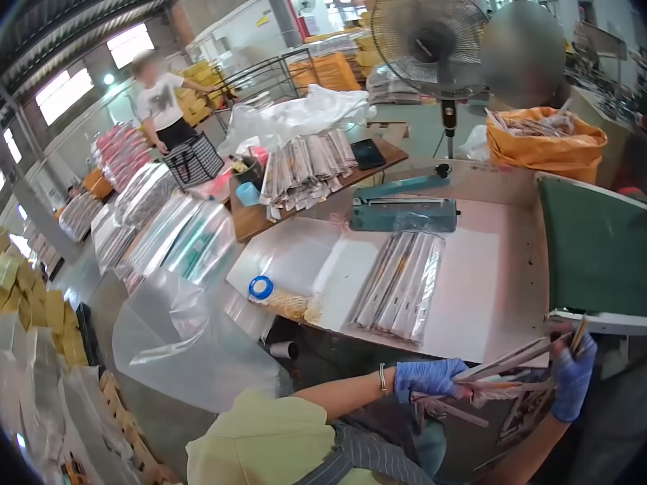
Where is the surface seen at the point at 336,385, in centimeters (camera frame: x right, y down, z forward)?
(1.9, 22.4, 34.1)

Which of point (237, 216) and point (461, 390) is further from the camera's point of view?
point (237, 216)

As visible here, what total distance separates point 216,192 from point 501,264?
1253mm

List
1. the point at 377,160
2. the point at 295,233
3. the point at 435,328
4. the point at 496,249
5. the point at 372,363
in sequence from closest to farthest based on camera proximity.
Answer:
the point at 435,328 < the point at 496,249 < the point at 377,160 < the point at 295,233 < the point at 372,363

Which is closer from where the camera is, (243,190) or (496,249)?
(496,249)

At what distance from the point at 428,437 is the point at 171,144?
2.67m

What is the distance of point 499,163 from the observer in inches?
22.80

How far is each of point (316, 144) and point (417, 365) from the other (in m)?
0.74

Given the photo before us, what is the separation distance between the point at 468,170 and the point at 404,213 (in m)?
0.26

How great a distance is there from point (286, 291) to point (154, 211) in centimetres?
148.5

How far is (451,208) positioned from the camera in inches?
24.32

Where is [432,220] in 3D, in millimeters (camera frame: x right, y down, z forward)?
(300, -59, 641)

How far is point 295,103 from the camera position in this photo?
177.0cm

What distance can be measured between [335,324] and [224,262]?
2.171 feet

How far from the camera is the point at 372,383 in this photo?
1.082 ft

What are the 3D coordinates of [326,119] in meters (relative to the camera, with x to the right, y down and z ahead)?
(0.016, -0.820, 1.523)

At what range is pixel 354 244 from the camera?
2.345 feet

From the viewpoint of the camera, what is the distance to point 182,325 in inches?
19.92

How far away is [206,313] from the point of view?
1.735ft

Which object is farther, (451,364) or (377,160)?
(377,160)

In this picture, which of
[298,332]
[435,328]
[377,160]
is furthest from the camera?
[298,332]

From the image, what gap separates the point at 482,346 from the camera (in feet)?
1.43

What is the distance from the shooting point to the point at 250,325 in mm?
831
